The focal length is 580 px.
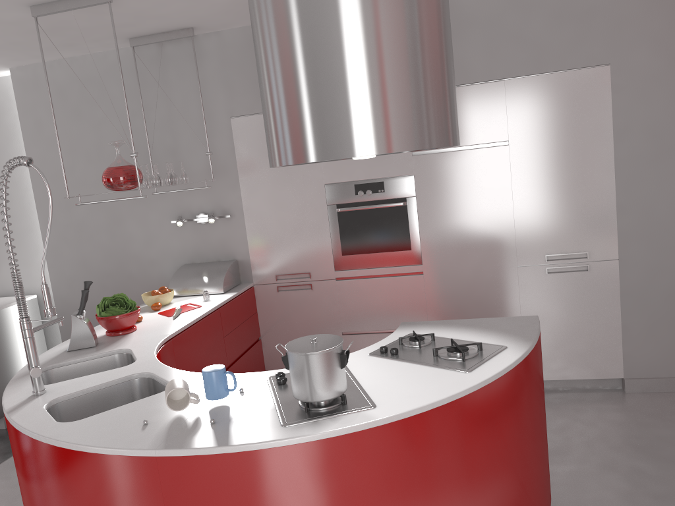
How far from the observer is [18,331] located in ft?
14.8

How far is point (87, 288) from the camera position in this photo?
2.90 meters

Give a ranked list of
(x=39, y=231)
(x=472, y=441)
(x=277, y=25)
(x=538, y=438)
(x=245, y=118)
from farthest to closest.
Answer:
(x=39, y=231) > (x=245, y=118) > (x=538, y=438) > (x=472, y=441) > (x=277, y=25)

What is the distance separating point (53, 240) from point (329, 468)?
3539 mm

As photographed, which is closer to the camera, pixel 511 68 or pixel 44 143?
pixel 511 68

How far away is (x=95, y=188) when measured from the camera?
169 inches

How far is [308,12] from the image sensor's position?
1.64 meters

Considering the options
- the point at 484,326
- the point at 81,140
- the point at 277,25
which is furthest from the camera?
the point at 81,140

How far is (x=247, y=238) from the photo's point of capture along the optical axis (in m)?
4.10

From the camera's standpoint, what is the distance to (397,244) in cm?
388

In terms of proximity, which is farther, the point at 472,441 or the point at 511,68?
the point at 511,68

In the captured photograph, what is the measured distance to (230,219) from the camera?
13.5ft

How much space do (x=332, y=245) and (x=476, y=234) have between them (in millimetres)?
954

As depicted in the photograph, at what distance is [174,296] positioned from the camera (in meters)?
3.97

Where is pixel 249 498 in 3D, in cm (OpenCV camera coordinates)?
(-26, 71, 169)

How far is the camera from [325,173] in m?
3.90

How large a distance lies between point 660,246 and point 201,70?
3145 millimetres

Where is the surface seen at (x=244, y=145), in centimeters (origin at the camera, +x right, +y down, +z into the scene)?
(-64, -73, 399)

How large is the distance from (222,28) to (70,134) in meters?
1.39

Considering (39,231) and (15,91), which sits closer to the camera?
(15,91)

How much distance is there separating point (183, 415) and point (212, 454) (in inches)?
11.7

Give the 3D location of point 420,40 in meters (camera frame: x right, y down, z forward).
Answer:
(0.24, -0.61, 1.68)

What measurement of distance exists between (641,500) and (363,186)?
91.2 inches
